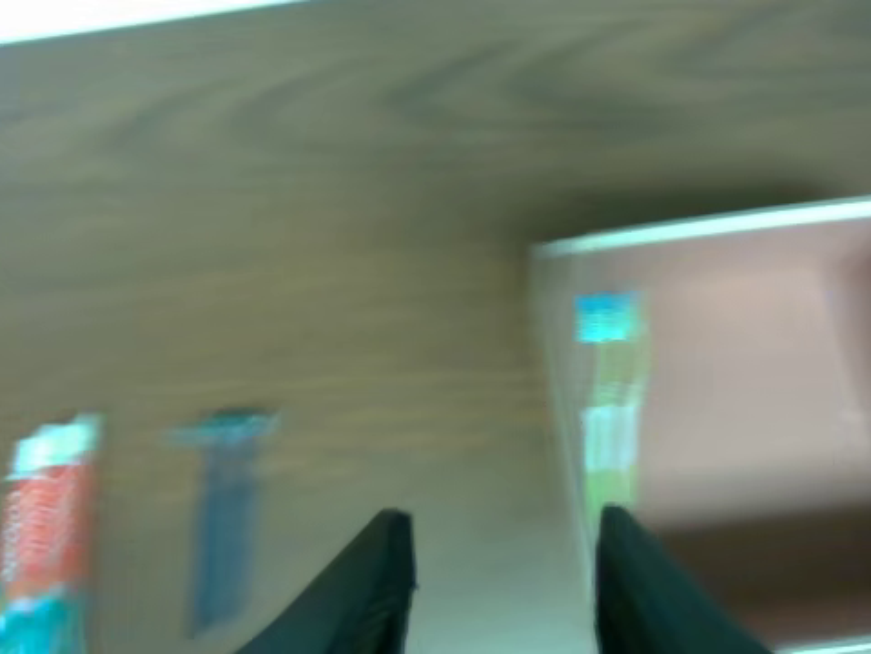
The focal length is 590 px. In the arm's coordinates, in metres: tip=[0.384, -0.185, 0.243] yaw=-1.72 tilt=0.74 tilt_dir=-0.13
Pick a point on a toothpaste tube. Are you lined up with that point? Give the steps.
Toothpaste tube: at (42, 544)
Going straight down, the gripper lands at: (494, 511)
Gap right in the picture ≈ -0.256 m
Gap up in the picture ≈ -0.021 m
Picture right, in the arm's axes = (cos(yaw), sin(yaw)) = (cos(-1.72), sin(-1.72)) = (-0.149, -0.989)
Picture up, in the arm's axes = (-sin(yaw), cos(yaw)) = (0.989, -0.149)
Move = gap right × picture right + gap up × picture up = -0.256 × (-0.149, -0.989) + (-0.021) × (0.989, -0.149) = (0.017, 0.256) m
New position = tip + move = (0.384, -0.185) + (0.017, 0.256) = (0.401, 0.071) m
Length of the move = √(0.017² + 0.256²) = 0.257 m
Lined up (within 0.02 m)? 0.257 ≥ 0.02, so no
